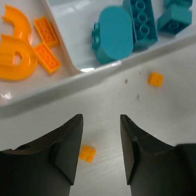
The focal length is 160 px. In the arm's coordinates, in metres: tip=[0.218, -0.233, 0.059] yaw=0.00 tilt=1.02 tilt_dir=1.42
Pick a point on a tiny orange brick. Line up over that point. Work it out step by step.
Tiny orange brick: pixel (87, 153)
Where the gripper would land: (95, 118)
Offset right in the picture ~ -0.010 m
Offset up in the picture ~ -0.043 m
Picture right, in the arm's axes = (cos(yaw), sin(yaw)) = (cos(0.00), sin(0.00)) = (1.000, 0.000)
Picture up, in the arm's axes = (-sin(yaw), cos(yaw)) = (0.000, 1.000)
Move = offset right * picture right + offset up * picture up = -0.010 * (1.000, 0.000) + (-0.043) * (0.000, 1.000) = (-0.010, -0.043) m
Goal = tip + move = (0.218, -0.233) + (-0.010, -0.043) = (0.208, -0.276) m
Length of the move = sqrt((-0.010)**2 + (-0.043)**2) = 0.044 m
Already lined up (within 0.02 m)? 0.044 >= 0.02, so no
